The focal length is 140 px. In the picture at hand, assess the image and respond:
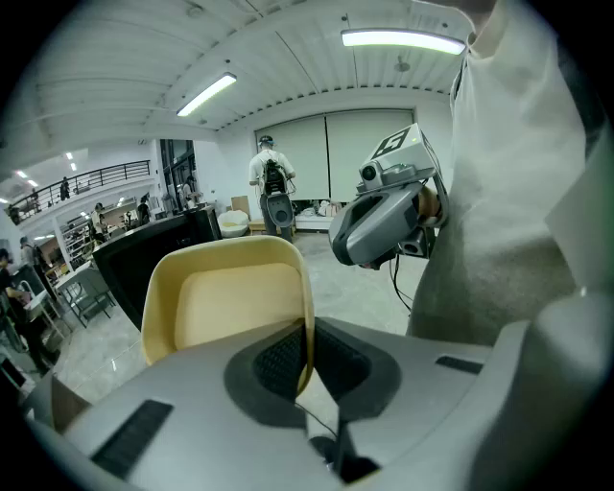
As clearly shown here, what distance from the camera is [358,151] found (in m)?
2.513

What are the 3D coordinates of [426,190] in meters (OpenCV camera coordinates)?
(0.131, -0.061, 0.126)

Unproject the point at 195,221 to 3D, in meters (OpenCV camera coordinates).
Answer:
(-0.430, -0.098, 0.477)

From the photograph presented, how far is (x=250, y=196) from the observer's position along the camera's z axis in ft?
11.137

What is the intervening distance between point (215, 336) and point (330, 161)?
129.43 inches

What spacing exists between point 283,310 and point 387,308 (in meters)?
1.493

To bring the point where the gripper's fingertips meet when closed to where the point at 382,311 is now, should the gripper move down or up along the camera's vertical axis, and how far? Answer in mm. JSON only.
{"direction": "down", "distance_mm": 572}

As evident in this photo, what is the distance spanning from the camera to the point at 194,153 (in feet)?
10.666

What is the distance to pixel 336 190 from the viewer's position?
9.774ft

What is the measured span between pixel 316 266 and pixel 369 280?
0.758m

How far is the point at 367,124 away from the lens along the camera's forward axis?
2.216m

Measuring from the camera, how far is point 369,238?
0.338ft

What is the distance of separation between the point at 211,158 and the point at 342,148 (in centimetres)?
342.8

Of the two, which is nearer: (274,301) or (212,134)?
(274,301)

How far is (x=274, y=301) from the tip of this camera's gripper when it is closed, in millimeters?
44

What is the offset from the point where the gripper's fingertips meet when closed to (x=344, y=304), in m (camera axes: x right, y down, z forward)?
(0.379, 0.532, 1.255)

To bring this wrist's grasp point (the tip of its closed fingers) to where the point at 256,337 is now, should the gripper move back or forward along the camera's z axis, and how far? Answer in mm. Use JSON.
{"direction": "back", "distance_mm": 32}

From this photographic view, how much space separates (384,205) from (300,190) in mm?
3343

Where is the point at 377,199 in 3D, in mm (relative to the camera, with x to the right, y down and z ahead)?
(75, -48, 139)

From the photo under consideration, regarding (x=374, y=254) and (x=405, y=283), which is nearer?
(x=374, y=254)

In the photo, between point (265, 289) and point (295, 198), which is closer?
point (265, 289)

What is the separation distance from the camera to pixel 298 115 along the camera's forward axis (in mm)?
2369

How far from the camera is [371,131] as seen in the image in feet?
7.432

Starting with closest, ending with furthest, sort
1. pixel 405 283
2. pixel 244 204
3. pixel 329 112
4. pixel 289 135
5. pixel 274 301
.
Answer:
pixel 274 301
pixel 405 283
pixel 329 112
pixel 289 135
pixel 244 204

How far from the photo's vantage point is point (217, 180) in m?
3.459

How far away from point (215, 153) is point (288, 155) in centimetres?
211.2

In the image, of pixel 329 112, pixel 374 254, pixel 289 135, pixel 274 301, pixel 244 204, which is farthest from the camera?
pixel 244 204
